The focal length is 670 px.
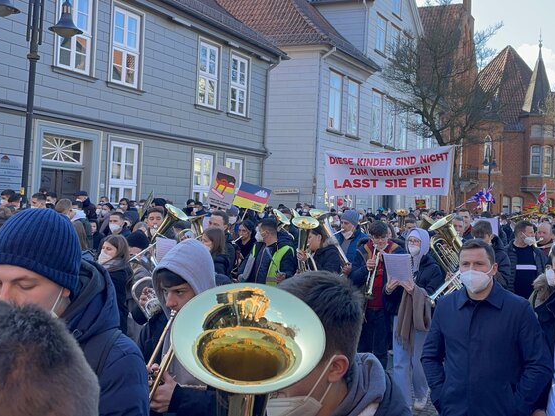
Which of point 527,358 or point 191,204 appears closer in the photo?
point 527,358

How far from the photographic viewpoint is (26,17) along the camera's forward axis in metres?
16.2

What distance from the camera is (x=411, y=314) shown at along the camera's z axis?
7031mm

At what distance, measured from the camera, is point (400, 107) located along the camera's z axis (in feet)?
109

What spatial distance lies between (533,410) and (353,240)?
5.45m

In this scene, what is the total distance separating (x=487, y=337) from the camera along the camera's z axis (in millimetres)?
4202

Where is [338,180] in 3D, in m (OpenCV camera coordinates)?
(1.18, -0.54, 12.86)

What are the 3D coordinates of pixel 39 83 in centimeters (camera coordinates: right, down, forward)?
(-568, -298, 1648)

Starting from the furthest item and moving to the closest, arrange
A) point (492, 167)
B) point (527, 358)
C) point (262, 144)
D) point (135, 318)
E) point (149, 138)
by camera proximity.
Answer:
point (492, 167), point (262, 144), point (149, 138), point (135, 318), point (527, 358)

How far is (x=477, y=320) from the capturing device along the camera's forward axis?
4.32 m

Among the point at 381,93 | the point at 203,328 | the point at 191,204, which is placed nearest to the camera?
the point at 203,328

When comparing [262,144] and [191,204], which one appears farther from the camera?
[262,144]

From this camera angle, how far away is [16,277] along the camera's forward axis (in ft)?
8.16

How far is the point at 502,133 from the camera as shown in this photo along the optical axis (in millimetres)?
52734

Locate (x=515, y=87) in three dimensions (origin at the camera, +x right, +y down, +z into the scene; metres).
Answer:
(21.51, -10.93, 59.45)

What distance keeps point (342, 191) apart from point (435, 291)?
18.4 feet

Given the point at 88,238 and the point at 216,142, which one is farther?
the point at 216,142

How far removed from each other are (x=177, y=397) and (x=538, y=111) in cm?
5988

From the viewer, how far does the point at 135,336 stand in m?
4.96

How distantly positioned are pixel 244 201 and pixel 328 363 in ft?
38.3

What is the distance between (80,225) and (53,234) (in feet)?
15.3

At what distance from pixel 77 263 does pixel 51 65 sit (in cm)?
1544

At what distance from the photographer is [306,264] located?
838cm
